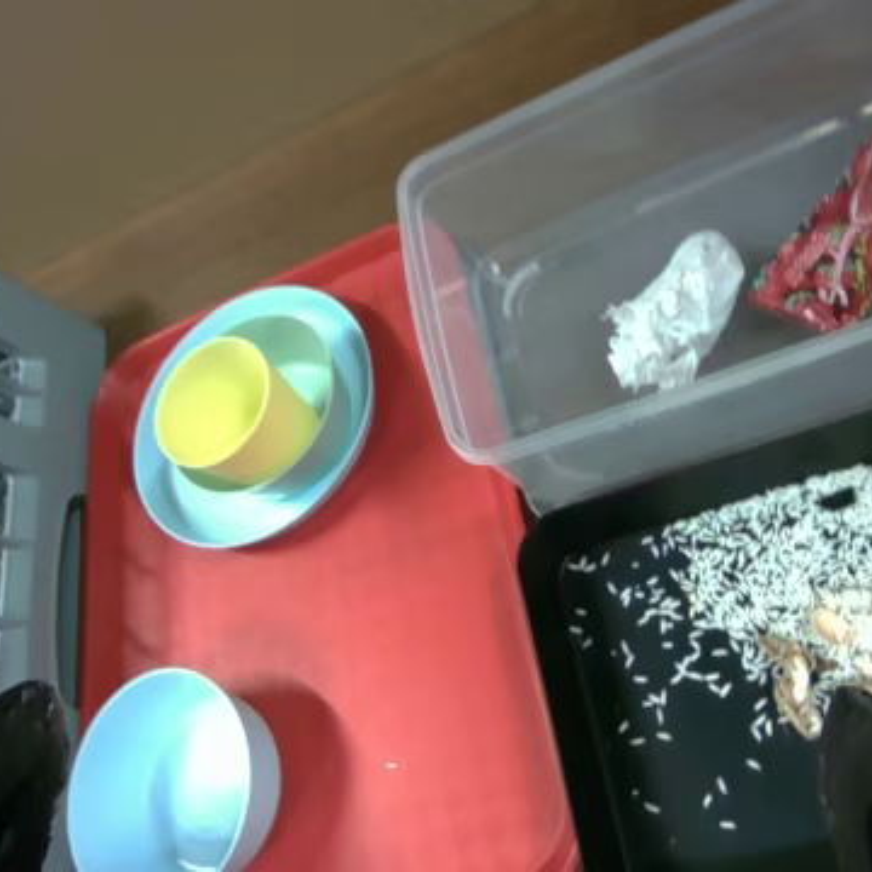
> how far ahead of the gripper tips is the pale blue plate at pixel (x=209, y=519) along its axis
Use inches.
approx. 14 inches
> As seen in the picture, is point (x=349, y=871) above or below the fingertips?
below
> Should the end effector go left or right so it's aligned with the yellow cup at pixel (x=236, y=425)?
left
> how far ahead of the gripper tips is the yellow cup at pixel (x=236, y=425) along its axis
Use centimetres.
approx. 31 centimetres
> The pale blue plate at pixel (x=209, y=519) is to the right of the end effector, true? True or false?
false
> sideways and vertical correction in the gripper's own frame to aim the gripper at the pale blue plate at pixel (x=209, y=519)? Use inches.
left: 6 inches, down: 7 inches
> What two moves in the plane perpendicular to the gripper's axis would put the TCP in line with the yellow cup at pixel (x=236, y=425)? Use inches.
left: 4 inches, down: 4 inches
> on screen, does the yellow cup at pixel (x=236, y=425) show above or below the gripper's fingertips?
above
